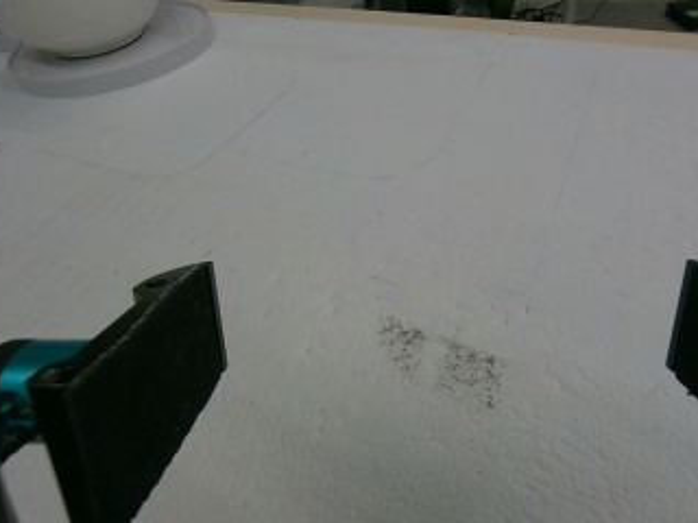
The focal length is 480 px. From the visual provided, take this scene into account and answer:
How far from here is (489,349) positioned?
17.7 cm

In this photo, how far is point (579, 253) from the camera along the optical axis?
203mm

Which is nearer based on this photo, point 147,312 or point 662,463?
point 147,312

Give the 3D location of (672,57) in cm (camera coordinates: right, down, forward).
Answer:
(22.6, -14.3, 30.8)

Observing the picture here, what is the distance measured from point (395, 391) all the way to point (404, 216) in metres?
0.095

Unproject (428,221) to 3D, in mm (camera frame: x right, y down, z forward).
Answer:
(40, -20, 231)

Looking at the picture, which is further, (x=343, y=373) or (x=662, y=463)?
(x=343, y=373)

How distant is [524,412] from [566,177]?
0.449ft

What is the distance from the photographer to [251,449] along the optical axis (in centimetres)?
16.6

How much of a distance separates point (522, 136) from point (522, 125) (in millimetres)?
11

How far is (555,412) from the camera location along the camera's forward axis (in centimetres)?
15.6

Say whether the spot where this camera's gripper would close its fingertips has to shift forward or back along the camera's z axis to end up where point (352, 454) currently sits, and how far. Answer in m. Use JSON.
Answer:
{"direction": "forward", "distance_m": 0.048}

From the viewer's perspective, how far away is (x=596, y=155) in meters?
0.247

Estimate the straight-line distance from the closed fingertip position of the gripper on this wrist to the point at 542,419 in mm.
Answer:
80

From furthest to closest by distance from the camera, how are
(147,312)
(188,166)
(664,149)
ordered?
(188,166), (664,149), (147,312)

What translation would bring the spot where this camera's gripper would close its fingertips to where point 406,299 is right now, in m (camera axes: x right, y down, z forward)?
(0.005, 0.010, 0.089)

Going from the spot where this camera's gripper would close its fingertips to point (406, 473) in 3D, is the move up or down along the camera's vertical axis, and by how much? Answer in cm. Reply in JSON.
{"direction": "down", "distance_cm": 6.2}

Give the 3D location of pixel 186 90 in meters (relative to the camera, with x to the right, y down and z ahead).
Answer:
(-0.121, -0.129, 0.369)

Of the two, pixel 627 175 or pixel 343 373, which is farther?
pixel 627 175

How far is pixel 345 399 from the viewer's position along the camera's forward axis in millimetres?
173

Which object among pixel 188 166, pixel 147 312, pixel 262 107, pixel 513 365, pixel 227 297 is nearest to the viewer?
pixel 147 312

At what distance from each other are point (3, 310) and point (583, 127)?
0.315 m

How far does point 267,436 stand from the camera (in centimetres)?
16.8

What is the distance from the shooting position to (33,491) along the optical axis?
0.563 feet

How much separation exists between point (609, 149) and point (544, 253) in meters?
0.093

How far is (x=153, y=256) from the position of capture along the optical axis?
0.244 meters

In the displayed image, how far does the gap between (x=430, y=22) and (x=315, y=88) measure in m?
0.153
